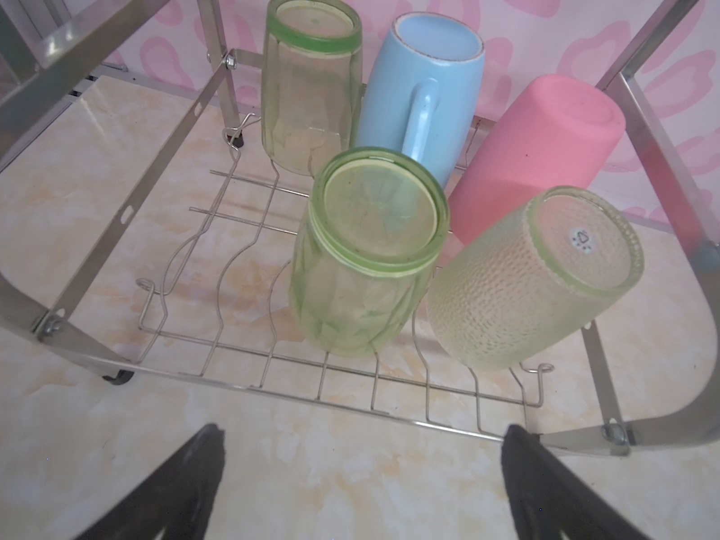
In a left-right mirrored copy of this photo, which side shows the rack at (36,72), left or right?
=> Right.
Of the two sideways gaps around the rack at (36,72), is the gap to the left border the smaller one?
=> Yes.
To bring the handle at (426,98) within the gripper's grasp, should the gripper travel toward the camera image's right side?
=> Yes.
